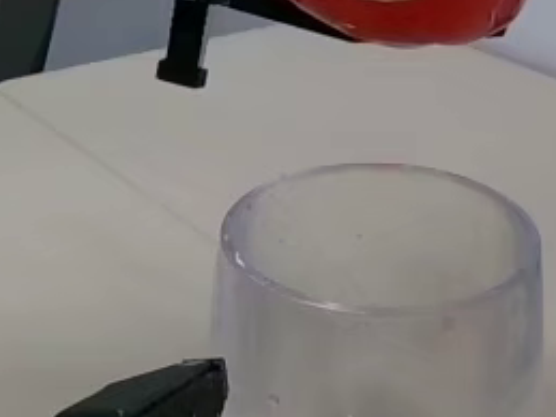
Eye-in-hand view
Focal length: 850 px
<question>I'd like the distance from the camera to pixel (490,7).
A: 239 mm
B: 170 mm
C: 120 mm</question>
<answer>B</answer>
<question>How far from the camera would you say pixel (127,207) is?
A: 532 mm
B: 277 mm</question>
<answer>A</answer>
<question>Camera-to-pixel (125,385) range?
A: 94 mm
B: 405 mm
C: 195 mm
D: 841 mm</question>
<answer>A</answer>
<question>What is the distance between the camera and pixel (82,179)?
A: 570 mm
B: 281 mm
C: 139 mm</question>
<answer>A</answer>
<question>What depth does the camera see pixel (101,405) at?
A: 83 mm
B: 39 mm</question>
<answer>A</answer>
